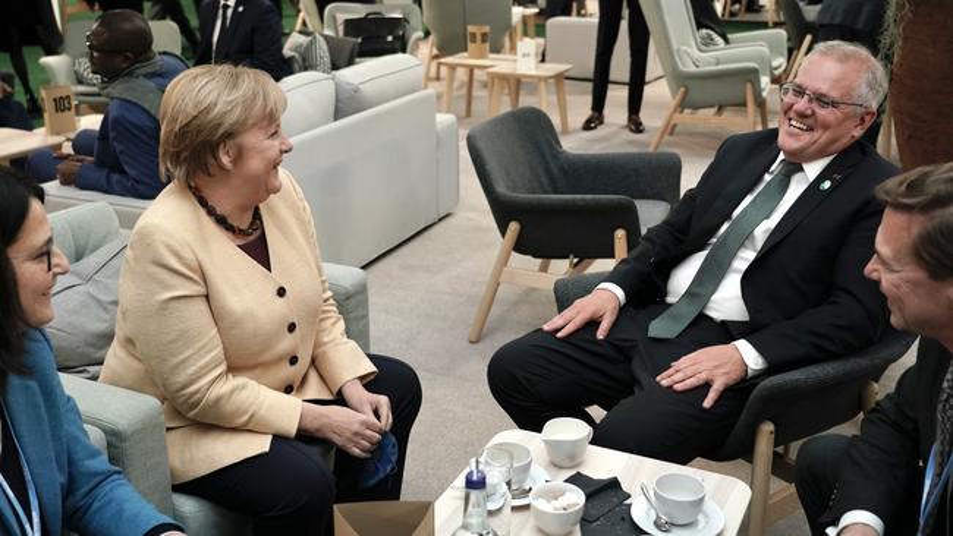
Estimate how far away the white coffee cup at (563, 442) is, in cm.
213.1
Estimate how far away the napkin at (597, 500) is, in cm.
203.3
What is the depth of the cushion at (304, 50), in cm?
594.9
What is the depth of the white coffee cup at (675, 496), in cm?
191.3
